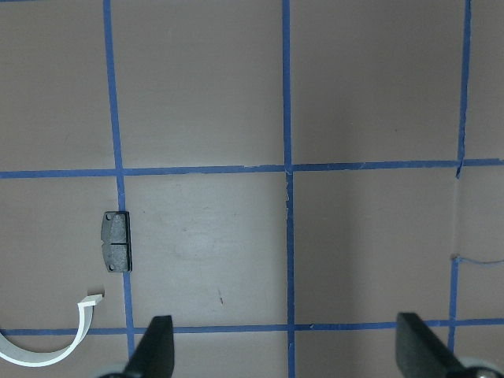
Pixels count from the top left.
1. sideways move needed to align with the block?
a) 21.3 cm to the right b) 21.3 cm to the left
b) 21.3 cm to the left
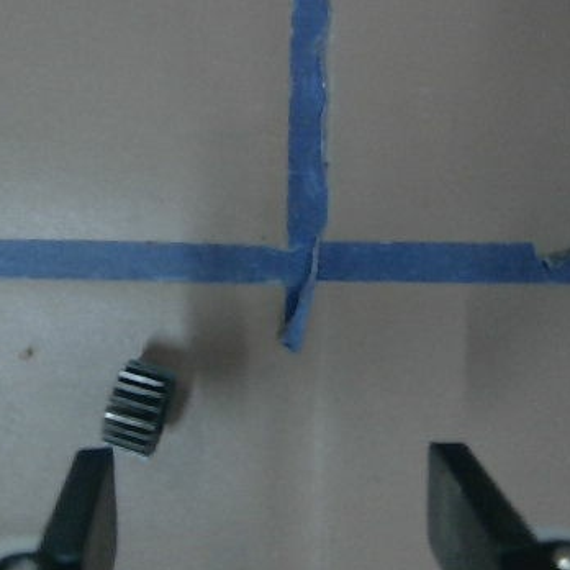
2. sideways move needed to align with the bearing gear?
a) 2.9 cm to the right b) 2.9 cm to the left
b) 2.9 cm to the left
